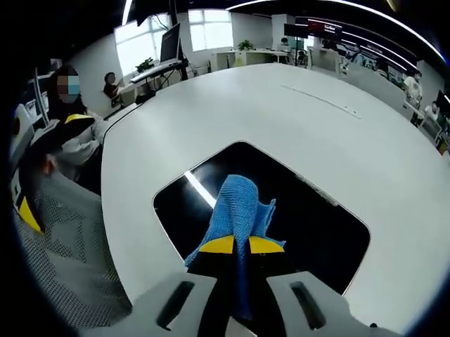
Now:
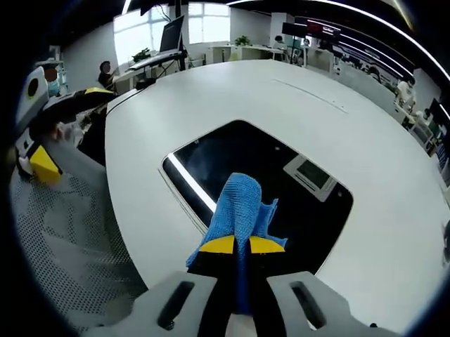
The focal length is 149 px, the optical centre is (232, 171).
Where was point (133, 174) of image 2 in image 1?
[129, 207]
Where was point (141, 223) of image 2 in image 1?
[138, 263]
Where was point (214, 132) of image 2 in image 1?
[213, 157]
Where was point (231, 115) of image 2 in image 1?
[233, 133]
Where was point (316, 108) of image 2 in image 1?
[327, 116]
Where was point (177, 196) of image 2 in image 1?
[172, 239]
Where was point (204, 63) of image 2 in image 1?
[209, 70]
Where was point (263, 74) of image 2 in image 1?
[268, 79]
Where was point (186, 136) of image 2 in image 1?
[183, 162]
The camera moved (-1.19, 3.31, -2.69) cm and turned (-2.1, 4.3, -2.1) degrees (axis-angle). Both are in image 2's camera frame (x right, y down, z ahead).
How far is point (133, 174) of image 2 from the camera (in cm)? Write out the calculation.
Same point in image 1: (129, 207)
Lens distortion: too large to triangulate
Depth ≈ 17.8 cm
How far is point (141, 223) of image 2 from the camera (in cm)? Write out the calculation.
Same point in image 1: (138, 263)
Lens distortion: too large to triangulate
Depth ≈ 13.4 cm
